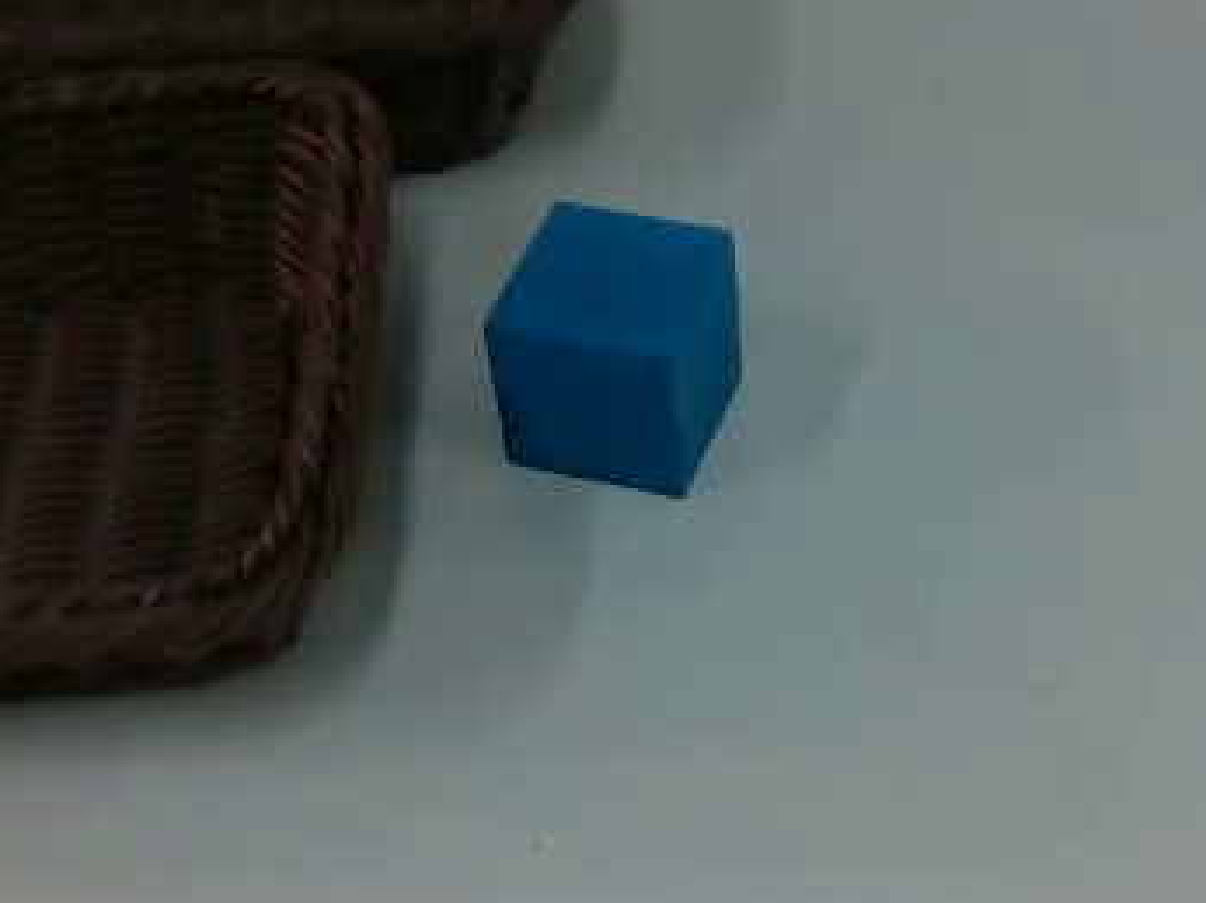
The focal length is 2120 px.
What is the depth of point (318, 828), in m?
0.48
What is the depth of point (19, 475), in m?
0.54
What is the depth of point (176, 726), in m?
0.50
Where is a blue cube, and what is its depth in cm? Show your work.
Location: (615, 346)
Endpoints: (591, 480), (635, 215)
Span in pixels = sqrt((635 - 591)**2 + (480 - 215)**2) = 269 px
Actual span ~ 6.7 cm
Distance = focal length * actual span / span in pixels = 2120 * 6.7 / 269 = 52.8 cm
